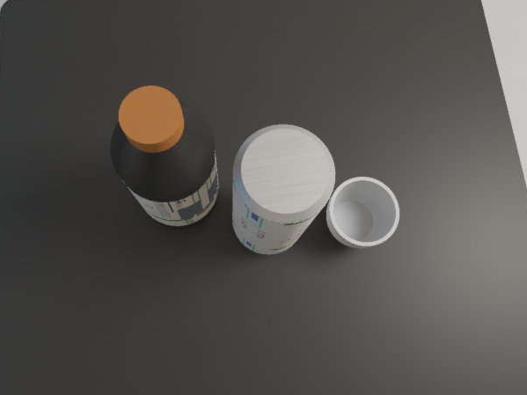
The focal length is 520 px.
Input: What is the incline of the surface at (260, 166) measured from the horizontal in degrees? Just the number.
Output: 0
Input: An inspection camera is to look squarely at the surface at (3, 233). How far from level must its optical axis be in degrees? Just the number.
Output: 90
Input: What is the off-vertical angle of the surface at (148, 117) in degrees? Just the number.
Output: 90
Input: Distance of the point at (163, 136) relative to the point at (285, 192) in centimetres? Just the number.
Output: 7
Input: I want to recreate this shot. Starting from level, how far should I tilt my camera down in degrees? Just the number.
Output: 76
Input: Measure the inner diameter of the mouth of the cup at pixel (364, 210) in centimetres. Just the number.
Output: 4
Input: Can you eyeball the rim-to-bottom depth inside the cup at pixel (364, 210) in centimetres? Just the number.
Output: 4
